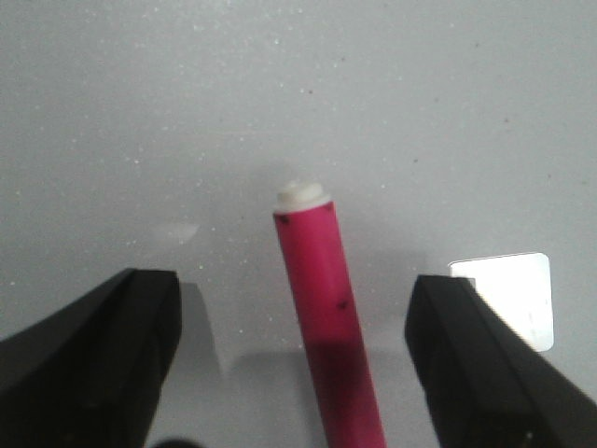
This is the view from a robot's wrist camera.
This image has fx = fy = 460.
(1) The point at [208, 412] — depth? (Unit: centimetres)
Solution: 13 cm
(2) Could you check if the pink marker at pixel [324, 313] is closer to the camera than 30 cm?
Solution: Yes
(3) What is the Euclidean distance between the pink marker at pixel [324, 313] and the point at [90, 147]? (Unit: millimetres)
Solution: 77 mm
